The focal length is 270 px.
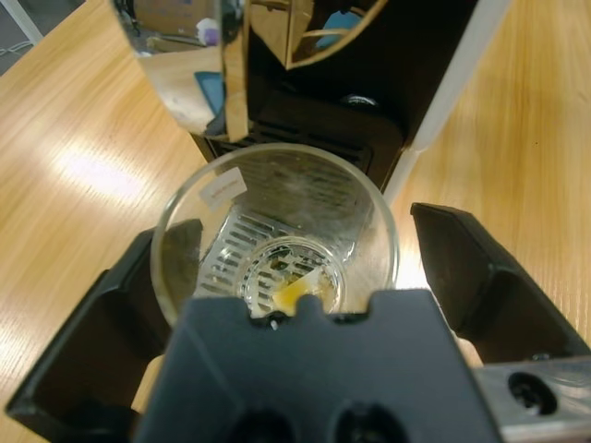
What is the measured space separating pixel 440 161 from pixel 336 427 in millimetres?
226

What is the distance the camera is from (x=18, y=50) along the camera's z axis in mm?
1437

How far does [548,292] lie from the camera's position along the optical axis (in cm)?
17.7

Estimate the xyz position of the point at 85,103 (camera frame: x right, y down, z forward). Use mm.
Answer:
(-201, -126, 251)

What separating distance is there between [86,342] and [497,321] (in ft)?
0.35

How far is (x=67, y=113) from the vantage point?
0.25 m

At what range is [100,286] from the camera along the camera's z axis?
7.1 centimetres

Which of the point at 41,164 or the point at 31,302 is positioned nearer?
the point at 31,302

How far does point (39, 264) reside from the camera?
19.0 cm

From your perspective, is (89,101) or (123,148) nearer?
(123,148)

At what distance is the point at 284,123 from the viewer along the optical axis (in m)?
0.09

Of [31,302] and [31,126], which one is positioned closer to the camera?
[31,302]

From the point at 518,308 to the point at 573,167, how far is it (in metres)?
0.23

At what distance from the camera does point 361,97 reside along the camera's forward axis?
0.252 feet

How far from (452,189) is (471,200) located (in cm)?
1.5

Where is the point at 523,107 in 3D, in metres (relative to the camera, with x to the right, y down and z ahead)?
(0.198, -0.118, 0.241)

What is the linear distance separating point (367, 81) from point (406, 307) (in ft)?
0.19

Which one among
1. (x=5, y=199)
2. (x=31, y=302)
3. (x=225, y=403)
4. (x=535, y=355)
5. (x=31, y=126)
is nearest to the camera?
(x=225, y=403)

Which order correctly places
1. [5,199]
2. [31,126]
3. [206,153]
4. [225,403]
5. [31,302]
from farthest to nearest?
1. [31,126]
2. [5,199]
3. [31,302]
4. [206,153]
5. [225,403]

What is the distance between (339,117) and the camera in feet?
0.27

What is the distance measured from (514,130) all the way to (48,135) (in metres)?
0.41

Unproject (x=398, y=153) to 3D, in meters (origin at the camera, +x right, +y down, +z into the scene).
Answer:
(0.032, -0.029, 0.092)

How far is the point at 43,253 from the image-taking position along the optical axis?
0.19 meters
